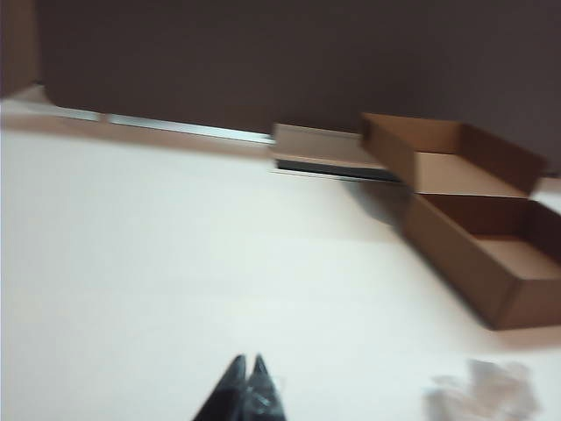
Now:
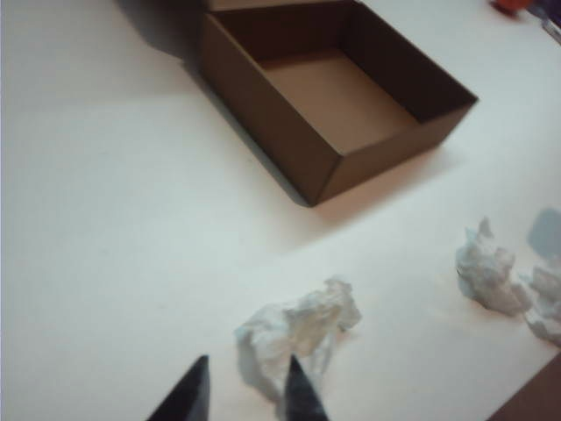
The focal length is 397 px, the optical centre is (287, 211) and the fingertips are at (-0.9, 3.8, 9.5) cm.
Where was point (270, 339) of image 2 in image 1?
[455, 393]
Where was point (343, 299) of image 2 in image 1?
[520, 377]
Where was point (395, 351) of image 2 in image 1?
out of view
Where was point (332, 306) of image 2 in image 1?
[509, 377]
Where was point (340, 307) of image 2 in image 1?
[518, 383]
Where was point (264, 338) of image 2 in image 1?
[451, 392]
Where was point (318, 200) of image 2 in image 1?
[500, 324]
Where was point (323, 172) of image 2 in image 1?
[502, 291]
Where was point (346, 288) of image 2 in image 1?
[525, 372]
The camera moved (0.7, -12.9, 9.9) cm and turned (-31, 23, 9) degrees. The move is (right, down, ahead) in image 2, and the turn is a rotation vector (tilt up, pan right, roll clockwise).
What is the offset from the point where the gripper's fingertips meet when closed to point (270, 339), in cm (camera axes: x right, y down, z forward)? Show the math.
In image 1: (455, 393)
Lens distortion: small
Corrected for the turn = (455, 393) rotated by (31, -23, -9) degrees = (285, 148)
Parallax in y = 148 - 339 = -191 px
Pixels from centre = 148 - 211 = -63 px
Depth = (focal length * move down - pixels from centre * move ahead) / parallax = (397 * (-12.9) - (-63) * 9.9) / (-191) = (-5121.3 - (-623.7)) / (-191) = -4497.6 / (-191) = 23.5 cm
Right of the camera = (x - centre x) * depth / focal length = (270 - 287) * 23.5 / 397 = -1.0 cm
Down from the camera = (y - centre y) * depth / focal length = (339 - 211) * 23.5 / 397 = 7.6 cm
From the fingertips = (right, down, depth) - fingertips = (-1.0, 7.6, 23.5) - (-0.9, 3.8, 9.5) = (-0.1, 3.8, 14.0) cm
Would closing now pinch that exact spot? no
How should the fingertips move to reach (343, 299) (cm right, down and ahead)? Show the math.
In image 1: (520, 377)
Lens distortion: small
Corrected for the turn = (520, 377) rotated by (31, -23, -9) degrees = (334, 125)
Parallax in y = 125 - 299 = -174 px
Pixels from centre = 125 - 211 = -86 px
Depth = (focal length * move down - pixels from centre * move ahead) / parallax = (397 * (-12.9) - (-86) * 9.9) / (-174) = (-5121.3 - (-851.4)) / (-174) = -4269.9 / (-174) = 24.5 cm
Right of the camera = (x - centre x) * depth / focal length = (343 - 287) * 24.5 / 397 = 3.5 cm
Down from the camera = (y - centre y) * depth / focal length = (299 - 211) * 24.5 / 397 = 5.4 cm
From the fingertips = (right, down, depth) - fingertips = (3.5, 5.4, 24.5) - (-0.9, 3.8, 9.5) = (4.4, 1.6, 15.0) cm
Would closing now pinch that exact spot? no
